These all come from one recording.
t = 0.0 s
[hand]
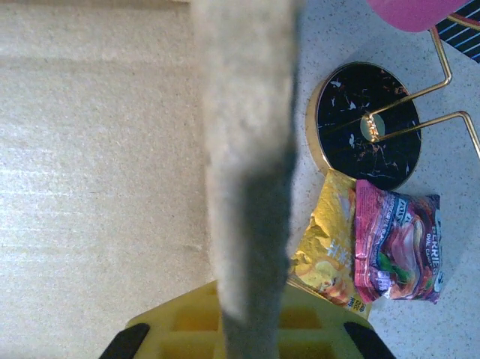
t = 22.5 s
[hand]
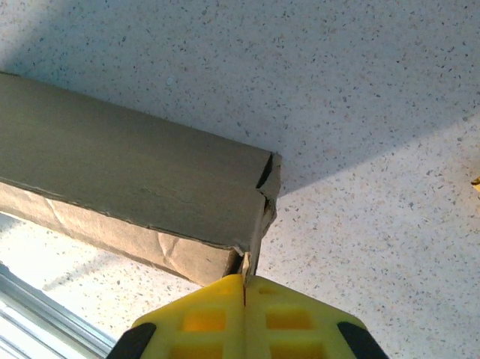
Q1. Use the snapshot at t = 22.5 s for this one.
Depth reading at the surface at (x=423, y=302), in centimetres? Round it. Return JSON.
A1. {"answer_cm": 27}

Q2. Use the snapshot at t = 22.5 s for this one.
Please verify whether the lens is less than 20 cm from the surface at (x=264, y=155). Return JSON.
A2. {"answer": false}

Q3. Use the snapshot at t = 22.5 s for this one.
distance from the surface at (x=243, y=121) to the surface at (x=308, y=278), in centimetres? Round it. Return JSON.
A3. {"answer_cm": 16}

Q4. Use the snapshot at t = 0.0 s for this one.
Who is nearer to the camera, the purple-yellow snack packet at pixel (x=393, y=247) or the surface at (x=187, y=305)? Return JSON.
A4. {"answer": "surface at (x=187, y=305)"}

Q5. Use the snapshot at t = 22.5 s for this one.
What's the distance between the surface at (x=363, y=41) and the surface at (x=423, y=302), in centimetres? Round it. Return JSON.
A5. {"answer_cm": 24}

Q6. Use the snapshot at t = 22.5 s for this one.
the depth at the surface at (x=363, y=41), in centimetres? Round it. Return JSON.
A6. {"answer_cm": 25}

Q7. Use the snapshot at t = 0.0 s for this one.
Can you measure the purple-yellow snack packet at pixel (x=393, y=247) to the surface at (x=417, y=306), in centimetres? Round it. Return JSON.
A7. {"answer_cm": 12}

